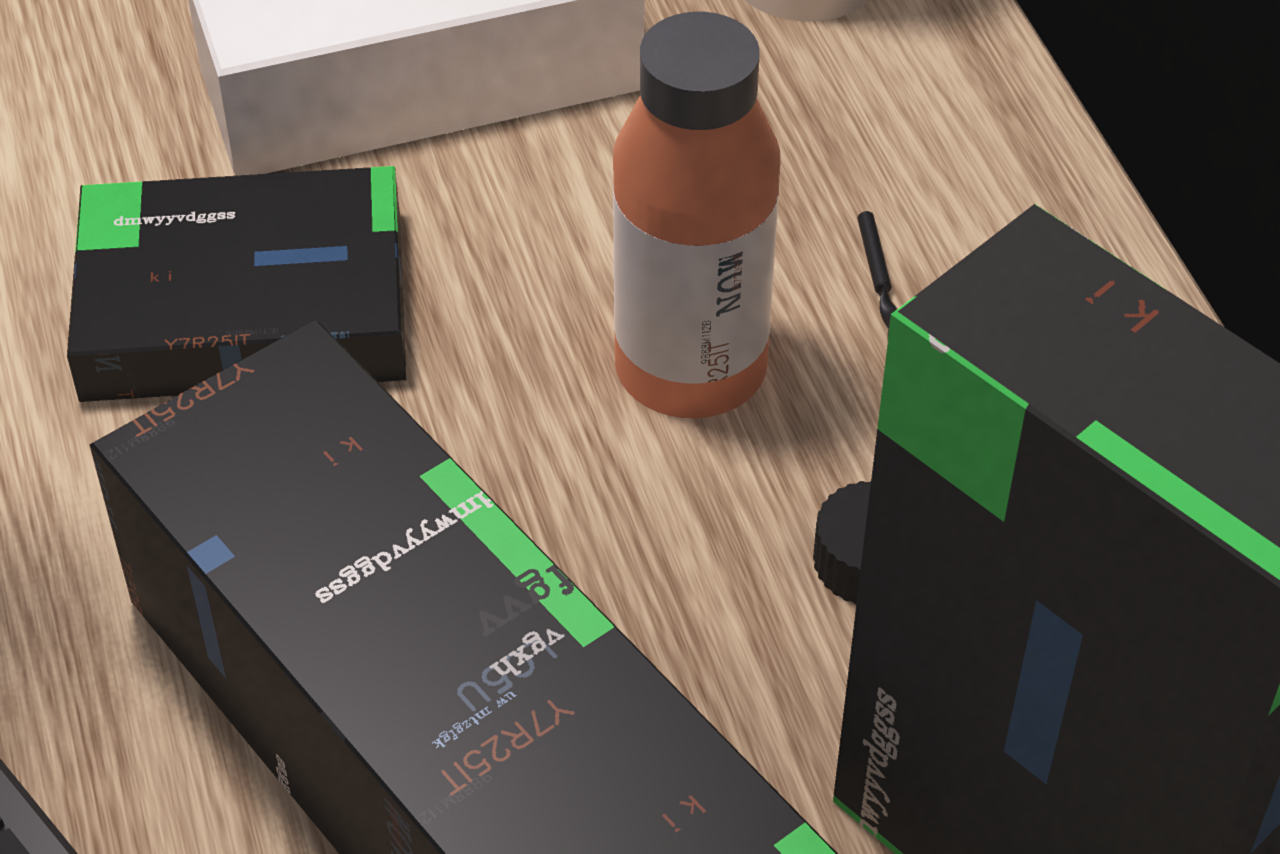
- the box at (231, 276) camera depth: 27.2 inches.
- camera-to-point (803, 202) distance: 29.2 inches.
- depth reading for point (178, 459): 23.2 inches.
- nearest to cam (point (1276, 585)|the bottle at (695, 221)): Point (1276, 585).
- point (224, 182) distance to camera: 28.2 inches.
- depth at point (259, 43): 28.3 inches.
